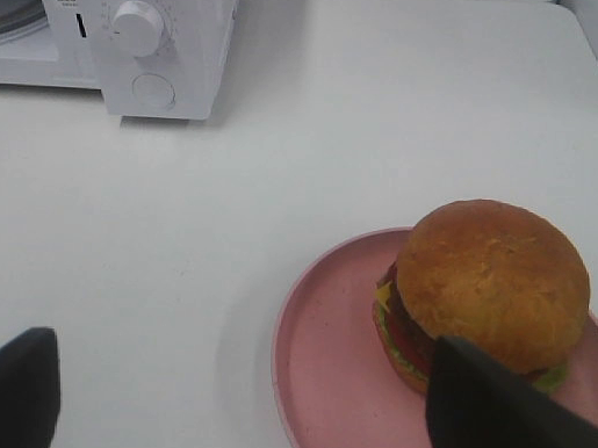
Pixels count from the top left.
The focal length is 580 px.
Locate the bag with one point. Not in frame
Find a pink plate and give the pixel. (x=325, y=370)
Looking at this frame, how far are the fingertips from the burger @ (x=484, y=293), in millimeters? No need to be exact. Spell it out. One hundred ninety-seven millimetres
